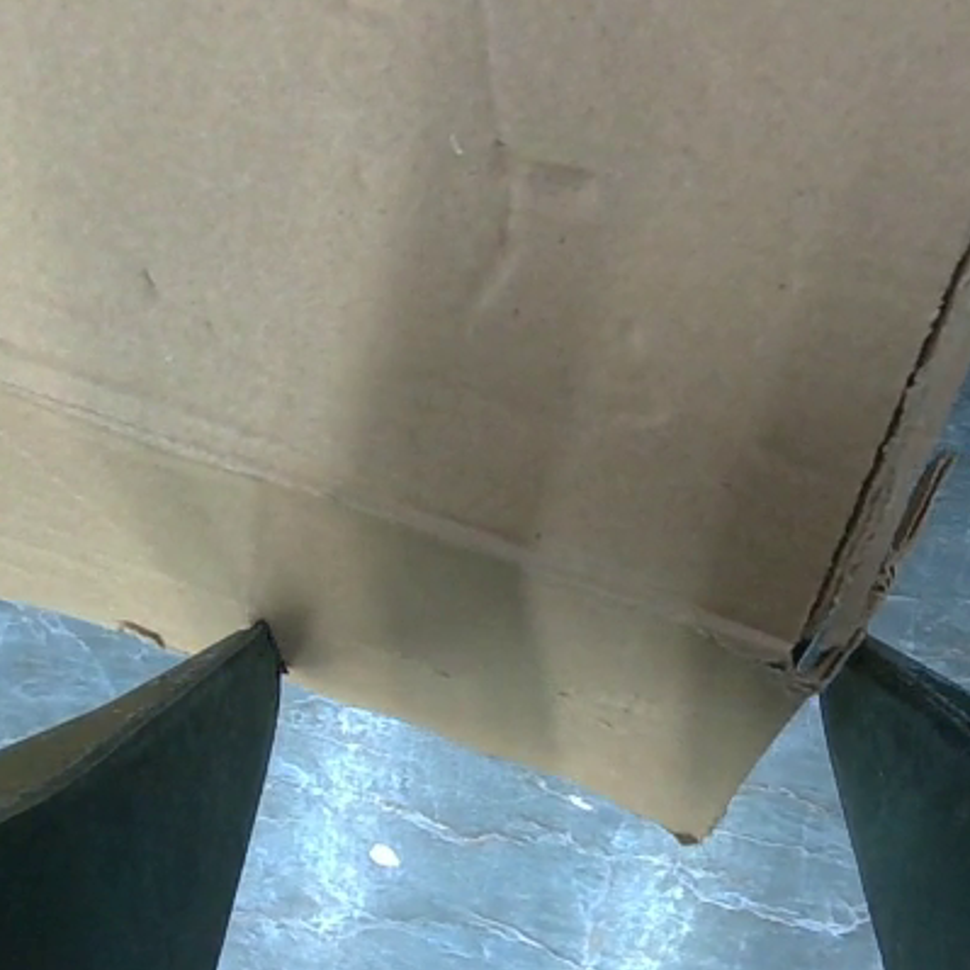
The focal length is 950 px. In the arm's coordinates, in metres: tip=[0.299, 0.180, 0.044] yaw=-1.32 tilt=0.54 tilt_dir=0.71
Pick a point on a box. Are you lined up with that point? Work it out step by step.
Box: at (494, 324)
Going straight down, the gripper lands at: (544, 652)
Error right in the image ~ 0.004 m
Error up in the image ~ 0.057 m
Image right, in the arm's axes = (cos(yaw), sin(yaw)) = (cos(-1.32), sin(-1.32)) = (0.248, -0.969)
Image up, in the arm's axes = (-sin(yaw), cos(yaw)) = (0.969, 0.248)
Move = error right * image right + error up * image up = 0.004 * (0.248, -0.969) + 0.057 * (0.969, 0.248) = (0.056, 0.010) m
Goal = tip + move = (0.299, 0.180) + (0.056, 0.010) = (0.355, 0.190) m
Distance to move = sqrt(0.056**2 + 0.010**2) = 0.057 m
Lined up (within 0.02 m)? 0.057 >= 0.02, so no
